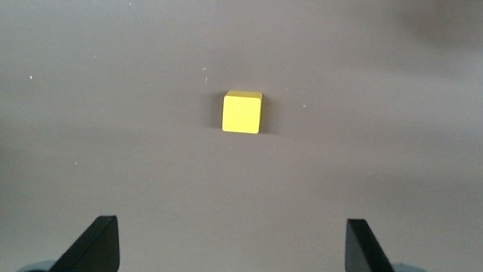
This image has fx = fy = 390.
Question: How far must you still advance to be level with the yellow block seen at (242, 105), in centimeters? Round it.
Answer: Still 36 cm.

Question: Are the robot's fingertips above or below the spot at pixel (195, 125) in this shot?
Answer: The robot's fingertips appear below the spot at pixel (195, 125) in the shot.

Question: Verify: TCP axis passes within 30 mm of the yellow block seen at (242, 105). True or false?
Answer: True.

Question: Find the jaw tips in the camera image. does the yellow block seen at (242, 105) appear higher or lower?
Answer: In the camera image, the yellow block seen at (242, 105) appears higher than the jaw tips.

